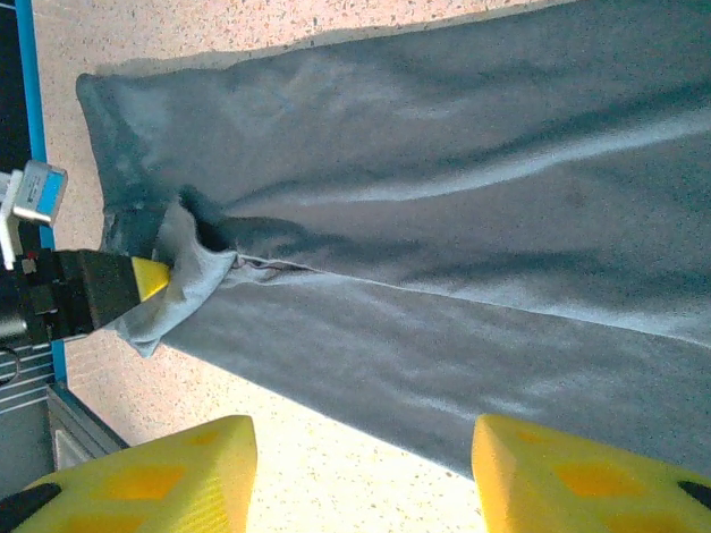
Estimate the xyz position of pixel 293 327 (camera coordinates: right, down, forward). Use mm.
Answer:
(-43, 42, 308)

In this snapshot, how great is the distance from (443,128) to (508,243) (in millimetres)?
65

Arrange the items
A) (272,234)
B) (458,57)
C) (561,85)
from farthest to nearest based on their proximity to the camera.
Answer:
(272,234) → (458,57) → (561,85)

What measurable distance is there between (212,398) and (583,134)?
350mm

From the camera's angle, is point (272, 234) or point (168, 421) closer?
point (272, 234)

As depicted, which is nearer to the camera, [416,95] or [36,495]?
[36,495]

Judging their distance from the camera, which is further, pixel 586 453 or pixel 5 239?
pixel 5 239

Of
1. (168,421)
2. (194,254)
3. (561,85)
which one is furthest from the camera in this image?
(168,421)

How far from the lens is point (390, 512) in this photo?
0.284 metres

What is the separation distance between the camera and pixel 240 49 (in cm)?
30.1

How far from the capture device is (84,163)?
1.556 feet

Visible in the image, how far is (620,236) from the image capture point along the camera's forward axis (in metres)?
0.182

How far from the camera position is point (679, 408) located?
17.9 cm

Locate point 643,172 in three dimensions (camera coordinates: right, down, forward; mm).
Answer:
(114, -37, 174)

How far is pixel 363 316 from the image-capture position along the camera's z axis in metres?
0.267

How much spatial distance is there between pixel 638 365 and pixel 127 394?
50.5 cm

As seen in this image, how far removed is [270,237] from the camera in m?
0.297

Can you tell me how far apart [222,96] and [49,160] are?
1.142 feet

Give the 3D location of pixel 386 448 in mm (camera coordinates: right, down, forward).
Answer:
(19, 116, 280)

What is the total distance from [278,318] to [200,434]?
0.777 ft

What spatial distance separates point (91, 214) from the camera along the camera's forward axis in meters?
0.484

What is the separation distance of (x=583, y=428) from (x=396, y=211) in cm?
14.0

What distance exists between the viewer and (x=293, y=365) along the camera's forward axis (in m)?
0.313
